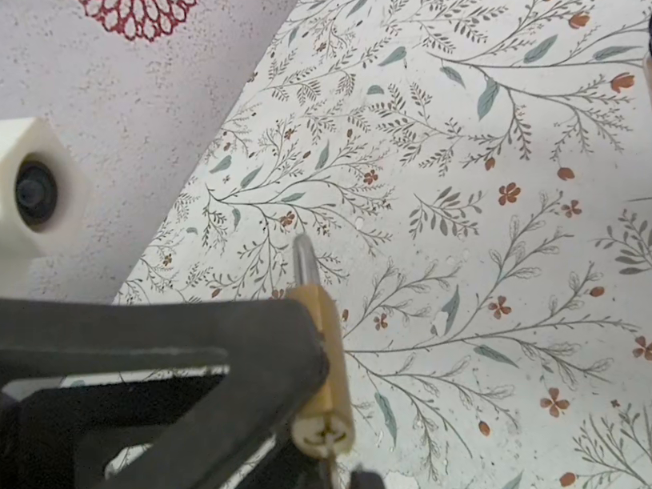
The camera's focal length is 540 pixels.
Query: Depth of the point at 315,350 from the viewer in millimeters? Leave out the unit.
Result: 95
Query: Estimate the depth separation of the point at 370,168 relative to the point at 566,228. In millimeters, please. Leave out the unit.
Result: 128
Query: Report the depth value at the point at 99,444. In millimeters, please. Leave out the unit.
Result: 126
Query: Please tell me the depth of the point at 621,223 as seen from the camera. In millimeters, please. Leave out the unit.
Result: 317
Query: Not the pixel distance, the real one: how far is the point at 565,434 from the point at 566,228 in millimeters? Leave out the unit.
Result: 117
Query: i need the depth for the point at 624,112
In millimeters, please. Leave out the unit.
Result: 346
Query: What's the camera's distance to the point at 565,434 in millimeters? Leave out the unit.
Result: 290
